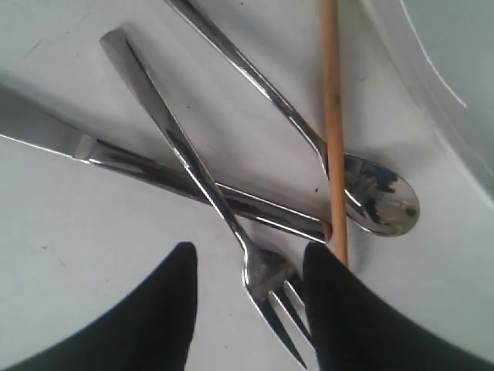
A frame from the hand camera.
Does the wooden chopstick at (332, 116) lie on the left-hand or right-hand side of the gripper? right
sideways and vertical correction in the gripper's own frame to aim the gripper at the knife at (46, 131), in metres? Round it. 0.08 m to the left and 0.03 m up
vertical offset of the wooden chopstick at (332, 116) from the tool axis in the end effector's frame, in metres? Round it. 0.04 m up
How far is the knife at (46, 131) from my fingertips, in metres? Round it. 0.09 m
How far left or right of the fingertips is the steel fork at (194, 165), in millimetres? 23 mm to the left
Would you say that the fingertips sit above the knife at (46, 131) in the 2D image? no
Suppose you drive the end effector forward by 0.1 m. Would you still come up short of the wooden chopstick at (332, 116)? no
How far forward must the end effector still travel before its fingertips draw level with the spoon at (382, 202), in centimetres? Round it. 4 cm
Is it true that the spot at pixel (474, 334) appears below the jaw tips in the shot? yes
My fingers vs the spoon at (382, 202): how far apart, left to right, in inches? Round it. 2 in to the right
